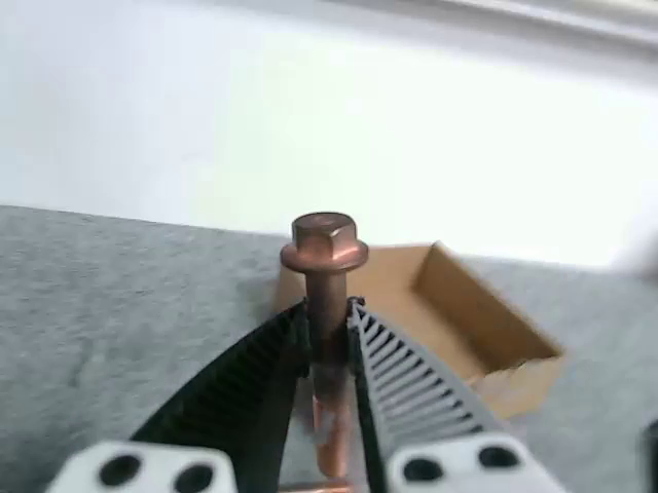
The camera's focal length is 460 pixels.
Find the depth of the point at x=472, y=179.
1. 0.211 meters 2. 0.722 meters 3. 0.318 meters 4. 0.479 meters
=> 4.
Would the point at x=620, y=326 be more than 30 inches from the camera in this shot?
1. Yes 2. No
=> 2.
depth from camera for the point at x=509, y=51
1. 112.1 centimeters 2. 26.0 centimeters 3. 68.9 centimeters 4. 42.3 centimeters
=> 4.
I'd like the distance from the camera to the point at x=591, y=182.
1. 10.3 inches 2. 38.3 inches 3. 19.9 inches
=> 3.
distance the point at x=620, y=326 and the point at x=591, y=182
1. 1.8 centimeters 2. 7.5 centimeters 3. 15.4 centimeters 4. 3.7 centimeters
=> 3.
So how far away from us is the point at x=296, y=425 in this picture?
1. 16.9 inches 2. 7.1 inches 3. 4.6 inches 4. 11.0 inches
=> 4.
